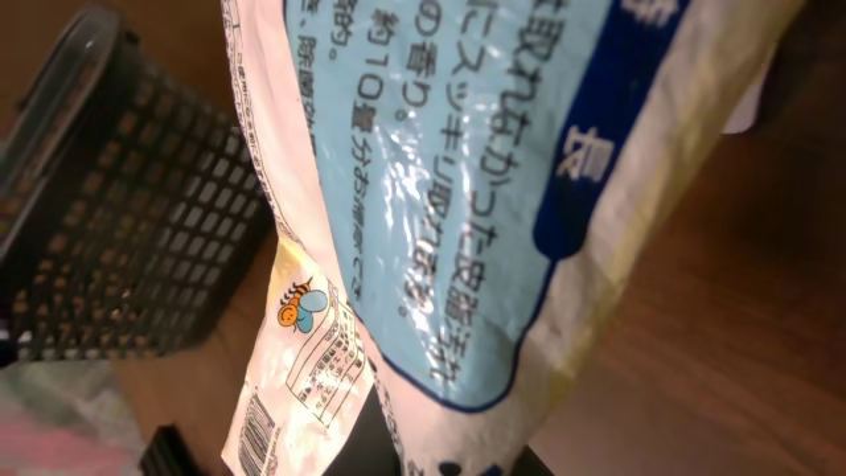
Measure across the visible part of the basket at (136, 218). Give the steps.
True size ~ 39.2 cm
Edge pixels: (136, 37), (136, 355)
Size in pixels = 355 - 37 = 318 px
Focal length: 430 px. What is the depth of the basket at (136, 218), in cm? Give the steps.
Distance = focal length * true size / size in pixels = 430 * 39.2 / 318 = 53.0 cm
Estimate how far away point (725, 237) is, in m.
0.316
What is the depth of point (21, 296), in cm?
43.6
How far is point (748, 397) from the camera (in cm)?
27.9
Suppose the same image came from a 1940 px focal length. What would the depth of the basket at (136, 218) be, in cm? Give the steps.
Distance = focal length * true size / size in pixels = 1940 * 39.2 / 318 = 239.1 cm
